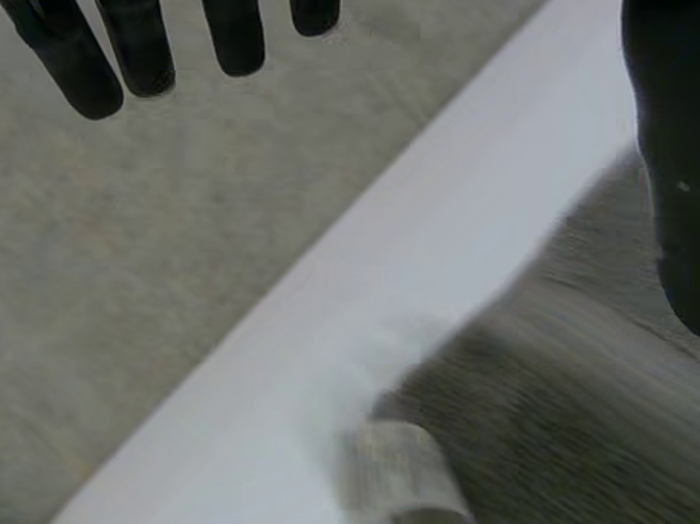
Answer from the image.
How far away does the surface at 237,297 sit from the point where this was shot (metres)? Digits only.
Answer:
0.579
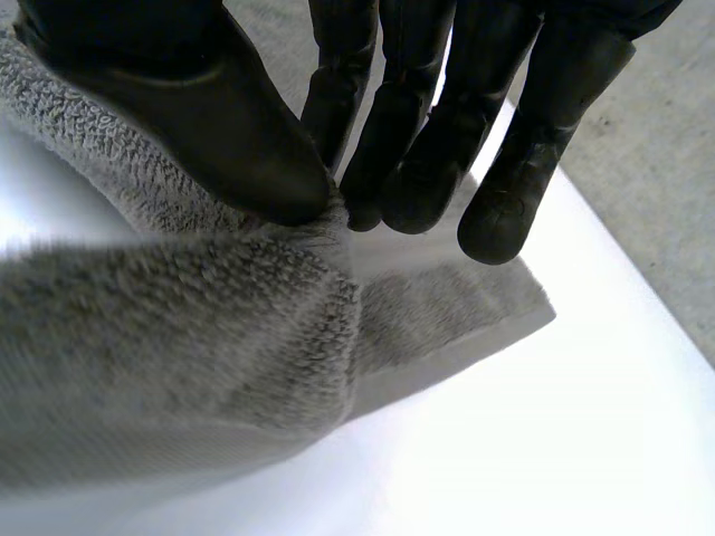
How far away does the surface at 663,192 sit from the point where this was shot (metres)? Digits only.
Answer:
0.548
